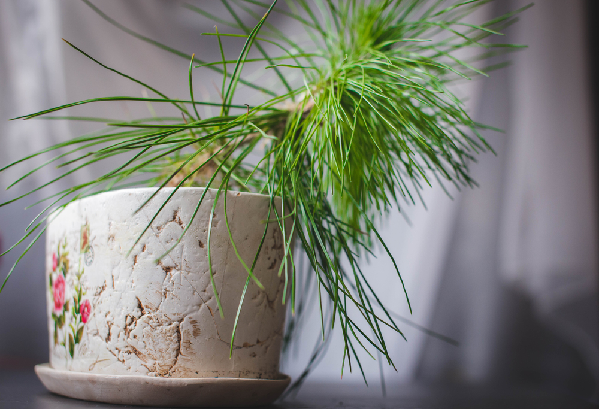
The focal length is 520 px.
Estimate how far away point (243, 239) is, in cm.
30.5
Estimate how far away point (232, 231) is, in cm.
30.2
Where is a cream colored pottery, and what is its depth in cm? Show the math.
Location: (166, 288)
Endpoints: (47, 281), (283, 292)
Span in pixels = √((283 - 47)² + (292 - 281)²) = 236 px
Physical span ≈ 13.5 cm
Distance = focal length × physical span / span in pixels = 520 × 13.5 / 236 = 29.7 cm
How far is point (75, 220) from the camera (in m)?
0.32
